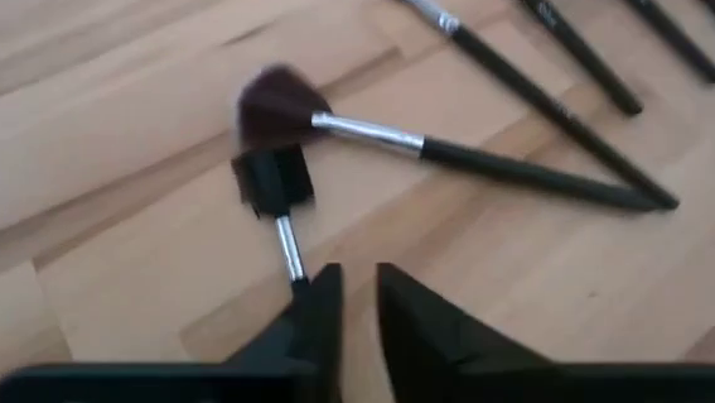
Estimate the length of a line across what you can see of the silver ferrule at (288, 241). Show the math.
Actual size ≈ 2.1 cm
Endpoints: (281, 216), (298, 278)
Size in the image = sqrt((298 - 281)^2 + (278 - 216)^2) = 64 px
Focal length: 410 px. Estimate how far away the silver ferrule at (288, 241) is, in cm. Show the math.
Depth = focal length * actual size / size in the image = 410 * 2.1 / 64 = 13.5 cm
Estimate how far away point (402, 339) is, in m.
0.080
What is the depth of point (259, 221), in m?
0.135
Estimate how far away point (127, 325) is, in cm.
12.2
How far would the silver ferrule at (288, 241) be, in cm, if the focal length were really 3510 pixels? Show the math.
Depth = focal length * actual size / size in the image = 3510 * 2.1 / 64 = 115.2 cm
